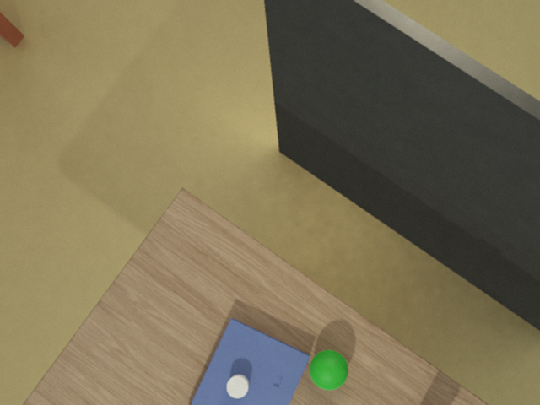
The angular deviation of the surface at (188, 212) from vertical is 90°.
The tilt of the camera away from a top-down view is 9°.
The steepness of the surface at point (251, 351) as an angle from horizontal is 0°.
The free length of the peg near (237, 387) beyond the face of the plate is 27 mm.
